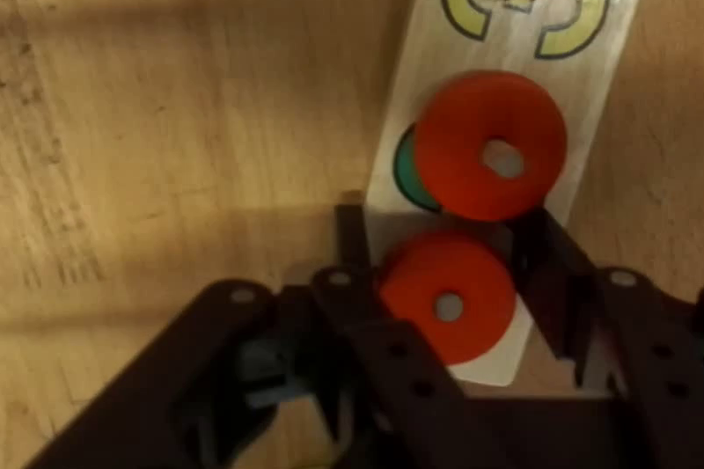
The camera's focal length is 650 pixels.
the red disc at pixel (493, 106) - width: 1.4 inches
